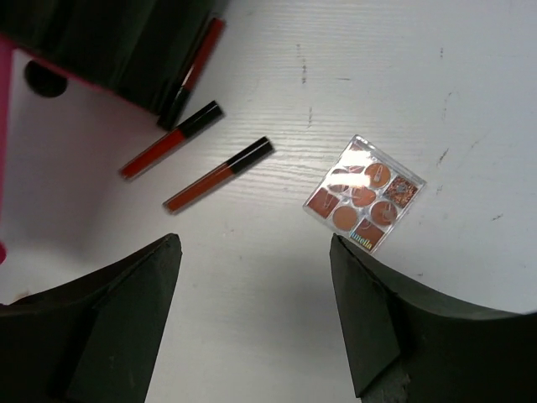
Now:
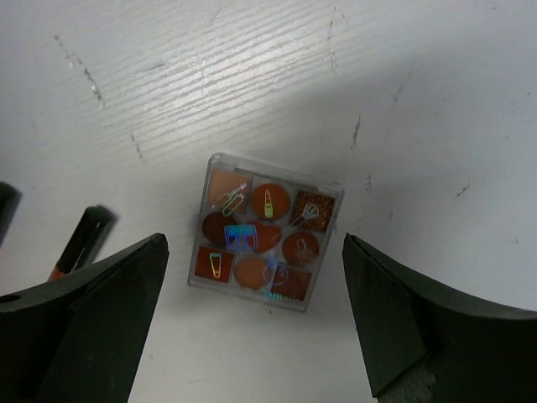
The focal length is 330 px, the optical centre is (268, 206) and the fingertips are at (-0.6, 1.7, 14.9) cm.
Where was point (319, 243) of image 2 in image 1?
[397, 213]
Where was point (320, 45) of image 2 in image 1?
[440, 103]
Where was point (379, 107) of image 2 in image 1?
[461, 148]
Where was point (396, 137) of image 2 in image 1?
[465, 168]
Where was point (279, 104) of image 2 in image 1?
[404, 125]
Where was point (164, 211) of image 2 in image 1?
[308, 157]
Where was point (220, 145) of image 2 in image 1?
[361, 133]
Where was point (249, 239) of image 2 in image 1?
[353, 194]
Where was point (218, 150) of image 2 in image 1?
[359, 134]
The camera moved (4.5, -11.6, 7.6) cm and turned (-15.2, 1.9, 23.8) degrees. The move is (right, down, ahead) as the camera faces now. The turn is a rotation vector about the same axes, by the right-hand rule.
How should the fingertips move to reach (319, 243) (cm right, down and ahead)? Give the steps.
In image 1: (397, 213)
Lens distortion: small
With the camera's turn undone = (397, 213) rotated by (15.2, -1.9, -23.8) degrees = (364, 73)
Parallax in y = 73 - 243 = -170 px
Pixels from centre = 73 - 206 = -133 px
Depth = (focal length * move down - pixels from centre * move ahead) / parallax = (330 * (-11.6) - (-133) * 7.6) / (-170) = (-3828 - (-1010.8)) / (-170) = -2817.2 / (-170) = 16.6 cm
Right of the camera = (x - centre x) * depth / focal length = (319 - 268) * 16.6 / 330 = 2.6 cm
Down from the camera = (y - centre y) * depth / focal length = (243 - 206) * 16.6 / 330 = 1.9 cm
From the fingertips = (right, down, depth) - fingertips = (2.6, 1.9, 16.6) - (-0.6, 1.7, 14.9) = (3.2, 0.2, 1.7) cm
Between the fingers? maybe
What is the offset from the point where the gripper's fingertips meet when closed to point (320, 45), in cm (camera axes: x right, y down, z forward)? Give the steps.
In image 1: (440, 103)
Lens distortion: small
With the camera's turn undone = (440, 103) rotated by (15.2, -1.9, -23.8) degrees = (369, -71)
Parallax in y = -71 - 45 = -116 px
Pixels from centre = -71 - 206 = -277 px
Depth = (focal length * move down - pixels from centre * move ahead) / parallax = (330 * (-11.6) - (-277) * 7.6) / (-116) = (-3828 - (-2105.2)) / (-116) = -1722.8 / (-116) = 14.9 cm
Right of the camera = (x - centre x) * depth / focal length = (320 - 268) * 14.9 / 330 = 2.3 cm
Down from the camera = (y - centre y) * depth / focal length = (45 - 206) * 14.9 / 330 = -7.3 cm
From the fingertips = (right, down, depth) - fingertips = (2.3, -7.3, 14.9) - (-0.6, 1.7, 14.9) = (2.9, -9.0, 0.0) cm
Between the fingers? no
